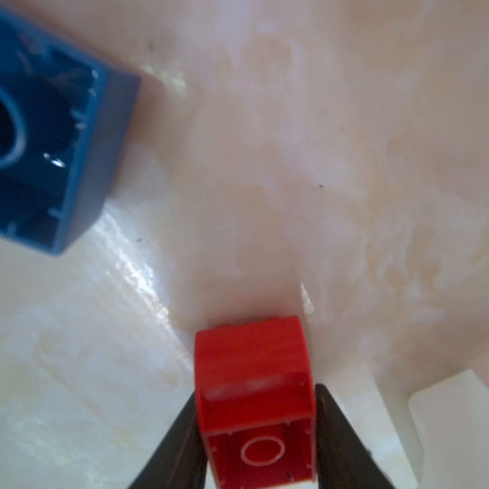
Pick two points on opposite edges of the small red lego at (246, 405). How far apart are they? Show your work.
Actual size ≈ 3.1 cm
Opposite edges: (197, 412), (315, 397)
Size in the image = √((315 - 197)² + (412 - 397)²) = 119 px
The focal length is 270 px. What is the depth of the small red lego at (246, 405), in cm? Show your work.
Depth = focal length · actual size / size in the image = 270 · 3.1 / 119 = 7.0 cm
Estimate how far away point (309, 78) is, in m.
0.064
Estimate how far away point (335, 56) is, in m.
0.062
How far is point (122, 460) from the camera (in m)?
0.110
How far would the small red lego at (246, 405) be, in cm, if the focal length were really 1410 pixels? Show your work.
Depth = focal length · actual size / size in the image = 1410 · 3.1 / 119 = 36.7 cm
